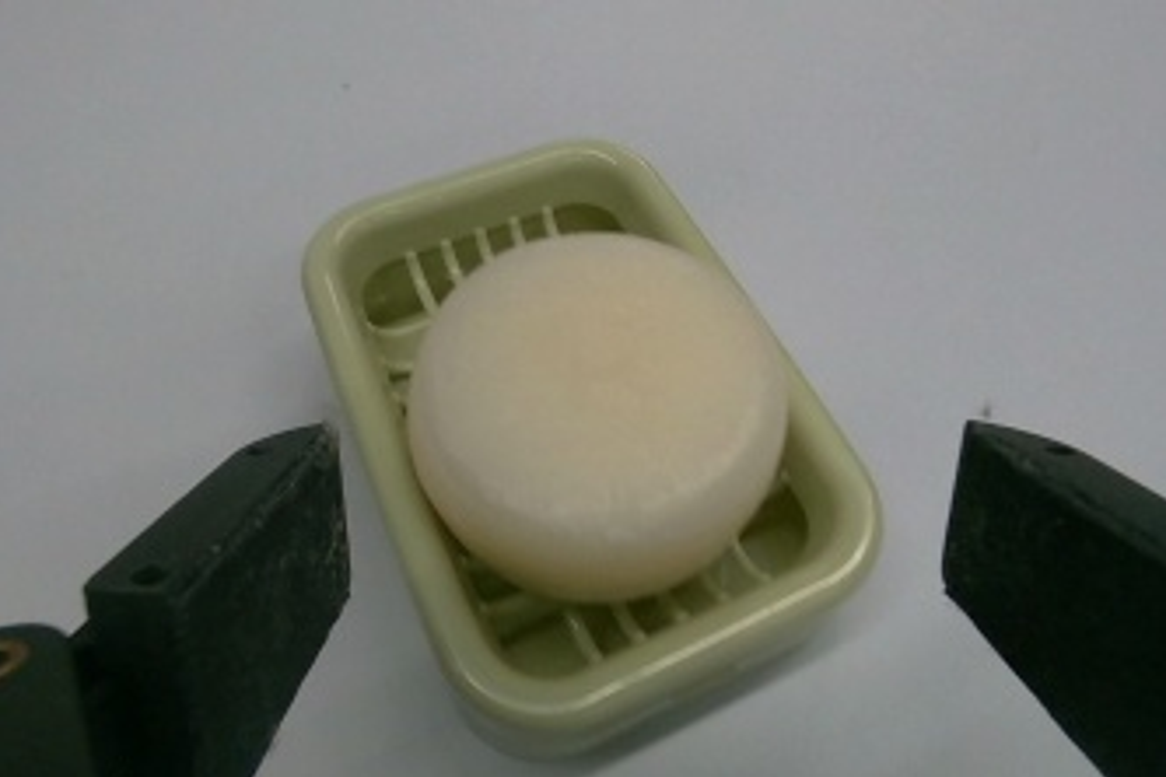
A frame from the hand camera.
(1) Tell me how wide the round cream soap is.
Solution: About 0.063 meters.
